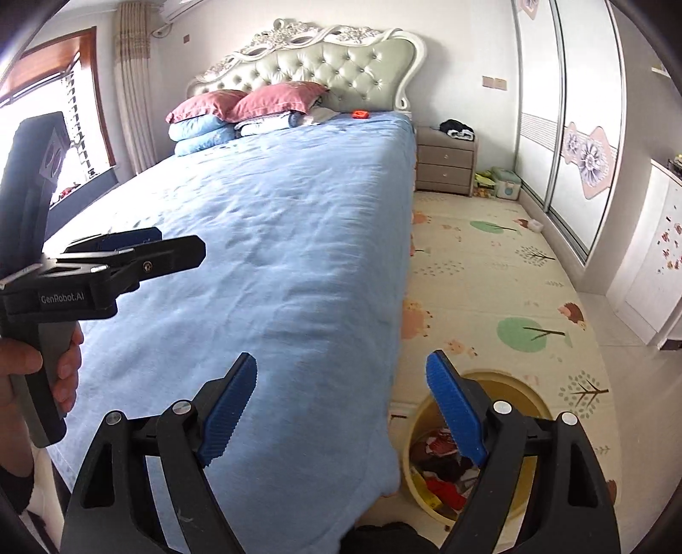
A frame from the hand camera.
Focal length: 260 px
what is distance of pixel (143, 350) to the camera Approx. 18.2 centimeters.
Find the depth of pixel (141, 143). Approx. 160.0 centimeters.
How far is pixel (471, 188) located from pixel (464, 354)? Approx. 130.7 centimeters.
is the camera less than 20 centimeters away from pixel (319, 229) Nope.
